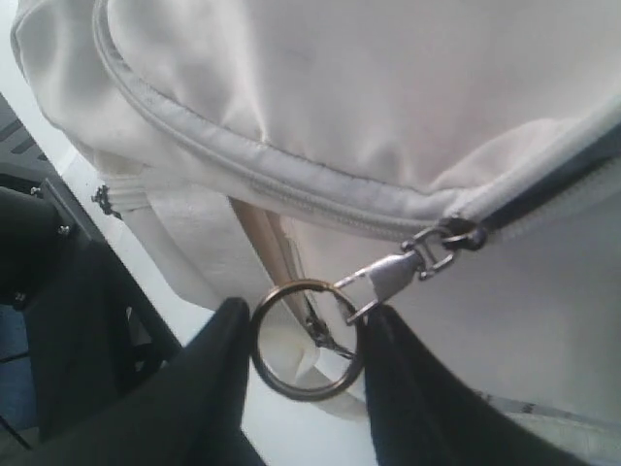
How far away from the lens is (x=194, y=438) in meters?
0.063

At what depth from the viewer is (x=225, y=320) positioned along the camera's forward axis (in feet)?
0.324

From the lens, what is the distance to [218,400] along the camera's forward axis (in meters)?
0.074

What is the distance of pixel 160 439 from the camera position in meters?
0.061

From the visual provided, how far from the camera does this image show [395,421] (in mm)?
71

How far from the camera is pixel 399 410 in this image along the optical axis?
7.4cm

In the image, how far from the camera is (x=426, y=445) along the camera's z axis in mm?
65

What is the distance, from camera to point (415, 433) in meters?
0.070

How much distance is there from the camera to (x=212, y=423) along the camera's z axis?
67 mm
